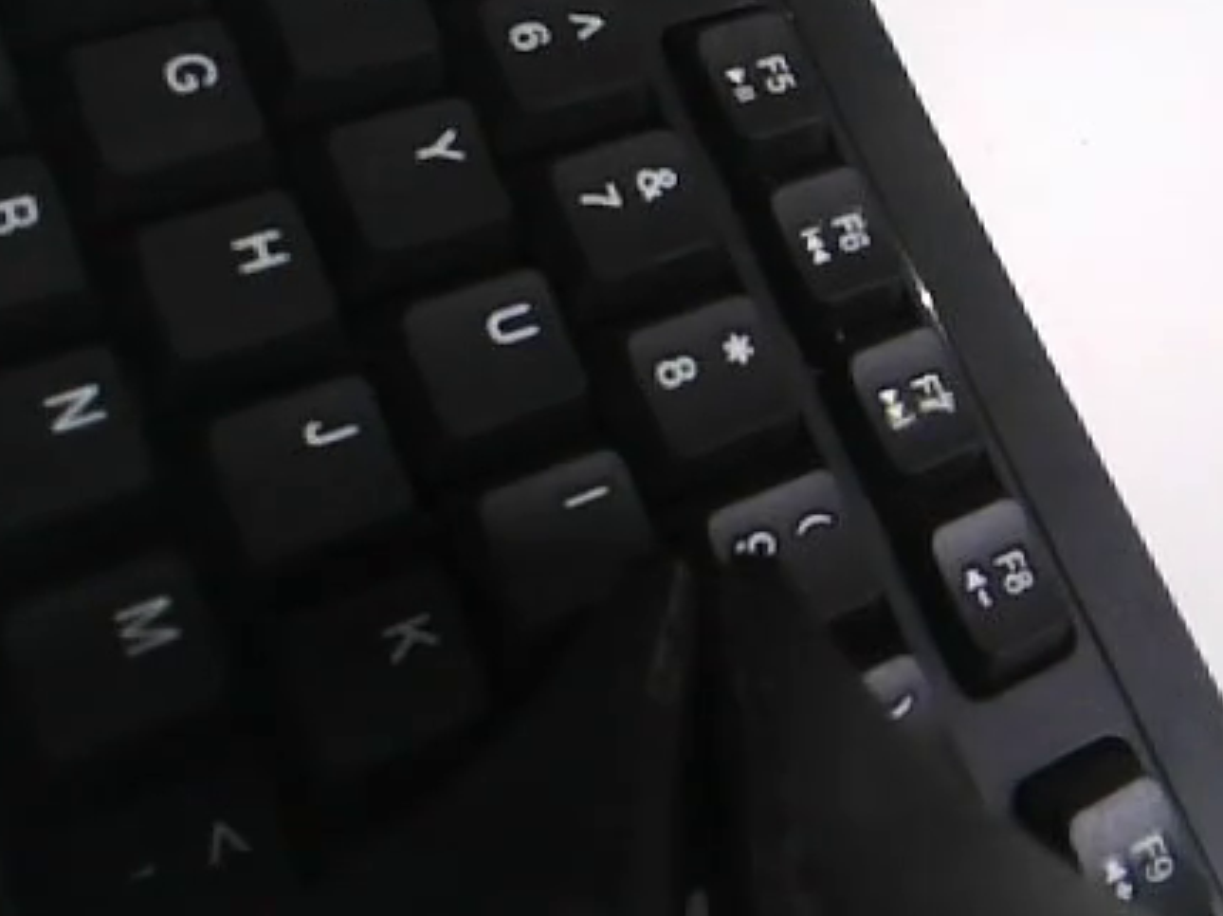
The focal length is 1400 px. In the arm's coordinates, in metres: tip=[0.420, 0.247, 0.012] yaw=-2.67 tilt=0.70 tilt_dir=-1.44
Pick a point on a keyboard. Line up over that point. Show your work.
Keyboard: at (374, 197)
Going straight down, the gripper lands at: (680, 732)
Error right in the image ≈ -0.030 m
Error up in the image ≈ 0.049 m
Image right, in the arm's axes = (cos(yaw), sin(yaw)) = (cos(-2.67), sin(-2.67)) = (-0.891, -0.454)
Image up, in the arm's axes = (-sin(yaw), cos(yaw)) = (0.454, -0.891)
Move = error right * image right + error up * image up = -0.030 * (-0.891, -0.454) + 0.049 * (0.454, -0.891) = (0.049, -0.030) m
Target = tip + move = (0.420, 0.247) + (0.049, -0.030) = (0.469, 0.217) m
Distance to move = sqrt(0.049^2 + (-0.030)^2) = 0.057 m
Lined up already (within 0.02 m)? 0.057 >= 0.02, so no
